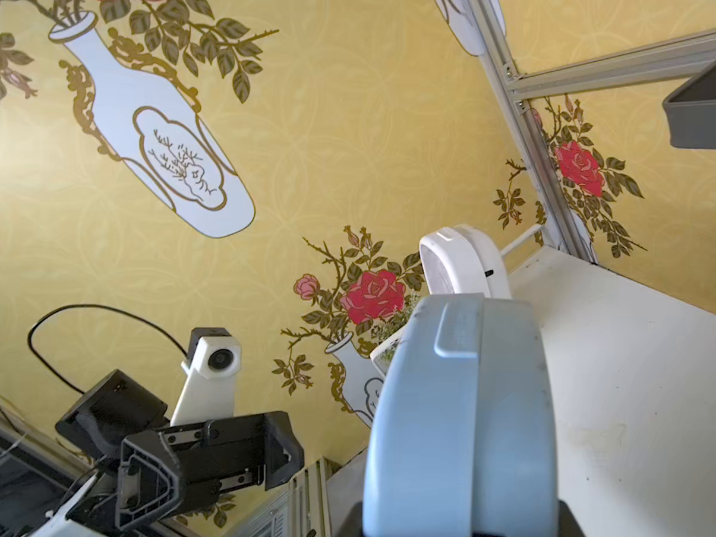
what is distance of the light blue rounded-square clock at (460, 430) to the camera
Answer:
Around 73 mm.
In this picture, how far from the camera is the surface at (383, 493)?
Answer:
Around 73 mm.
Compute the depth of the surface at (634, 7) in camera coordinates.
Answer:
Around 431 mm.
